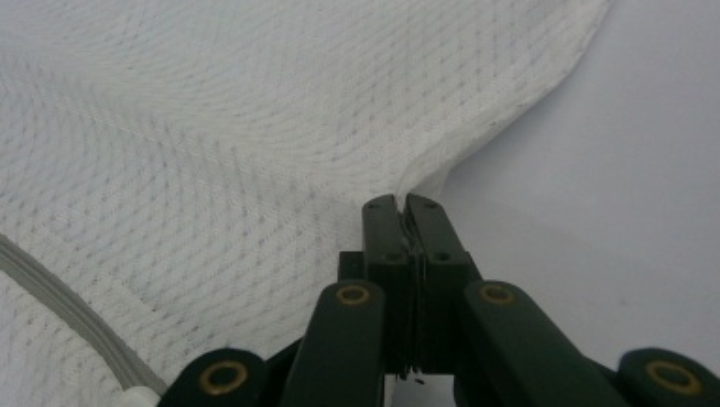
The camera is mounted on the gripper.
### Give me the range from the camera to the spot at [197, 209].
Depth: 15 cm.

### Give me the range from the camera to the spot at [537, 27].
Depth: 14 cm.

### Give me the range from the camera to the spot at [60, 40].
Depth: 20 cm.

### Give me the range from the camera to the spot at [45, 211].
Depth: 16 cm.

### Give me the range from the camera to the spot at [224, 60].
Depth: 18 cm.

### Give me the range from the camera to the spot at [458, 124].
Depth: 13 cm.

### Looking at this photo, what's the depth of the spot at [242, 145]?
Depth: 15 cm.

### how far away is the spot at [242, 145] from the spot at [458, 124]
approx 8 cm

